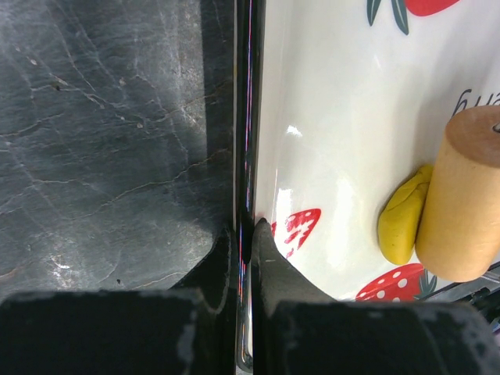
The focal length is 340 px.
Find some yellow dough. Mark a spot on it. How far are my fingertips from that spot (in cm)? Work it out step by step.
Where the fingertips would meet: pixel (246, 230), depth: about 14.9 cm
Yellow dough: pixel (404, 215), depth: about 18.0 cm
Ahead = object depth - fingertip depth = 18.0 - 14.9 = 3.1 cm
Right of the fingertips: about 8.4 cm
Down from the fingertips: about -0.4 cm
Total distance = sqrt(ahead^2 + right^2 + down^2) = sqrt(3.1^2 + 8.4^2 + (-0.4)^2) = 9.0 cm
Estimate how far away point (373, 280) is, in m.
0.236
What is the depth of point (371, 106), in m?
0.144
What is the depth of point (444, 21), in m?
0.135
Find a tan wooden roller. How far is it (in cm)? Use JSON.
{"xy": [487, 196], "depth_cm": 13.8}
